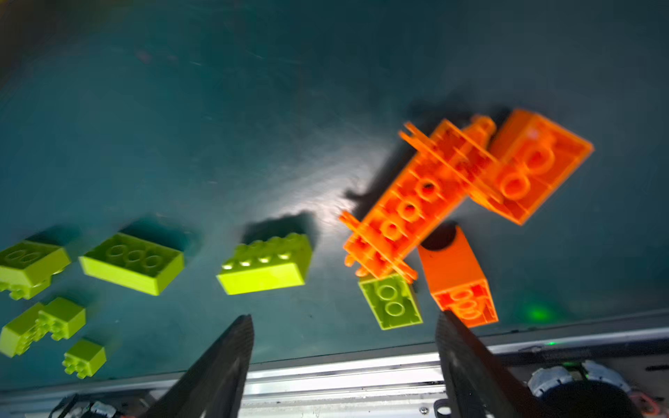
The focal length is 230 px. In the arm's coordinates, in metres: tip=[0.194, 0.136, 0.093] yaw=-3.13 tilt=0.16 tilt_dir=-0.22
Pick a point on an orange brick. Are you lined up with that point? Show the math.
Orange brick: at (456, 279)
Going straight down, the gripper lands at: (349, 231)
Error right in the image ≈ 0.067 m
Error up in the image ≈ -0.019 m
Image right, in the arm's axes = (cos(yaw), sin(yaw)) = (cos(-3.13), sin(-3.13)) = (-1.000, -0.012)
Image up, in the arm's axes = (-sin(yaw), cos(yaw)) = (0.012, -1.000)
Move = error right * image right + error up * image up = 0.067 * (-1.000, -0.012) + (-0.019) * (0.012, -1.000) = (-0.067, 0.018) m
New position = tip + move = (0.194, 0.136) + (-0.067, 0.018) = (0.127, 0.154) m
Distance to move = sqrt((-0.067)^2 + 0.018^2) = 0.069 m
Lined up (within 0.02 m)? 0.069 >= 0.02, so no
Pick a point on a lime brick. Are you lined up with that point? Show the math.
Lime brick: at (129, 262)
Going straight down, the gripper lands at: (349, 231)
Error right in the image ≈ -0.178 m
Error up in the image ≈ -0.042 m
Image right, in the arm's axes = (cos(yaw), sin(yaw)) = (cos(-3.13), sin(-3.13)) = (-1.000, -0.012)
Image up, in the arm's axes = (-sin(yaw), cos(yaw)) = (0.012, -1.000)
Move = error right * image right + error up * image up = -0.178 * (-1.000, -0.012) + (-0.042) * (0.012, -1.000) = (0.177, 0.044) m
New position = tip + move = (0.194, 0.136) + (0.177, 0.044) = (0.371, 0.180) m
Distance to move = sqrt(0.177^2 + 0.044^2) = 0.182 m
Lined up (within 0.02 m)? 0.182 >= 0.02, so no
